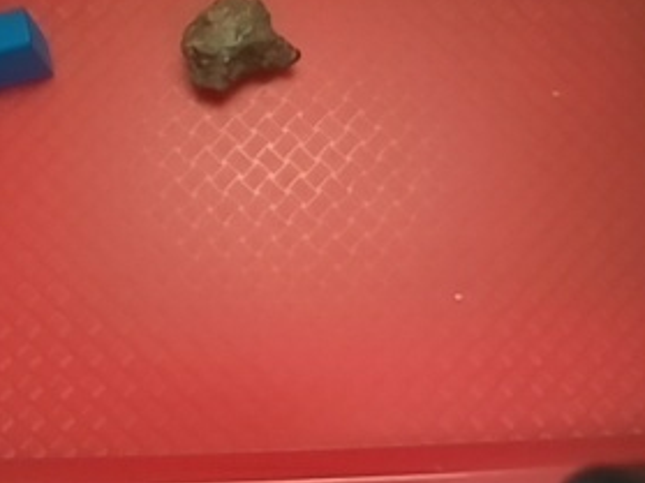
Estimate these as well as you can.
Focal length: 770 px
If the fingers spread to 2 centimeters, is the rock narrow enough for them?

No

If the robot picked up the rock and carried it over to the tray seen at (267,347), would it move up or down in the image?

Down

